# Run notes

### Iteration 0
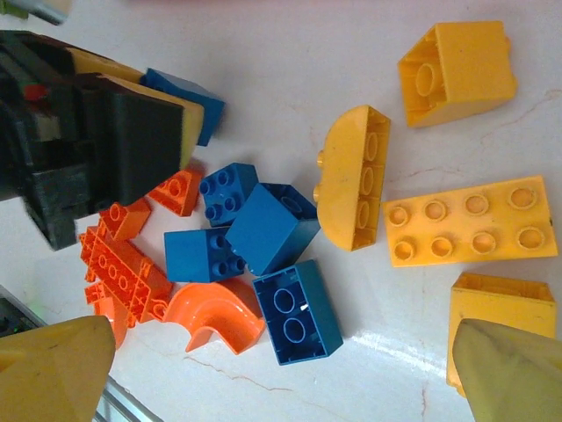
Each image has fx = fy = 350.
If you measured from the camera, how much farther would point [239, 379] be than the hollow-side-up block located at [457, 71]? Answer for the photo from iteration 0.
4.0 inches

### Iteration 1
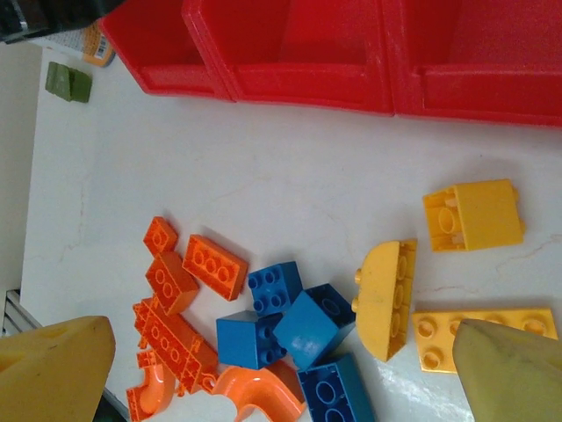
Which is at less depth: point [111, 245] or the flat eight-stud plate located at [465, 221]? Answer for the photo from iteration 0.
the flat eight-stud plate located at [465, 221]
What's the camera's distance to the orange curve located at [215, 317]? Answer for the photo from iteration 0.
8.9 inches

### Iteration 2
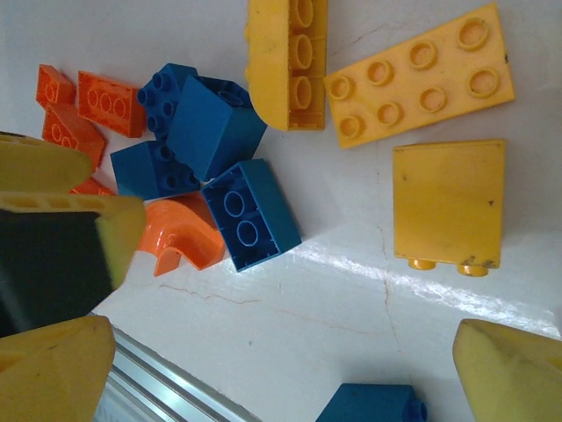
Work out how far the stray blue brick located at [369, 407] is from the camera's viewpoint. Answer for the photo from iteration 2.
6.1 inches
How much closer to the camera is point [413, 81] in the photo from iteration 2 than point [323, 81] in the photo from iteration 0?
2.6 inches
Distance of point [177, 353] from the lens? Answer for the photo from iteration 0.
10.4 inches
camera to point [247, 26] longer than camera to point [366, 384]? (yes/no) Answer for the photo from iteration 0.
yes
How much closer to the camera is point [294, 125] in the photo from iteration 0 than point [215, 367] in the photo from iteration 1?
3.5 inches
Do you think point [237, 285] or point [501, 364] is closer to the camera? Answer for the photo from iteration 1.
point [501, 364]
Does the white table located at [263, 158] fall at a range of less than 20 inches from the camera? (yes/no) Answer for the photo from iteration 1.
yes
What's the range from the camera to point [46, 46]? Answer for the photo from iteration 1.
14.7 inches
